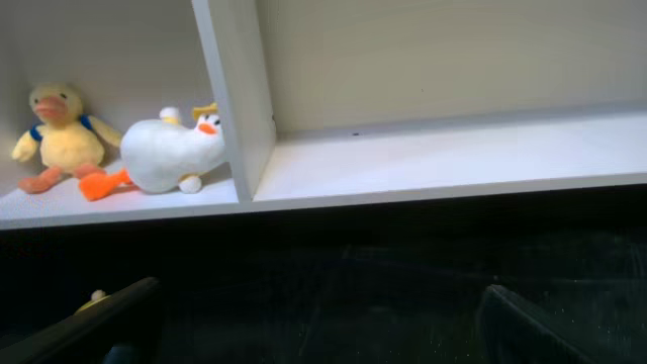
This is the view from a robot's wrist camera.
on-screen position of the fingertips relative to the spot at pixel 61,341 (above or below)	Above
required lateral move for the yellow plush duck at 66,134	Left
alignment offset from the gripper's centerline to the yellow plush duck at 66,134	Left: 31.7 cm and down: 6.2 cm
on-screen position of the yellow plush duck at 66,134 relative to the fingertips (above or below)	Above
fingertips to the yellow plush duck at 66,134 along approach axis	30.1 cm
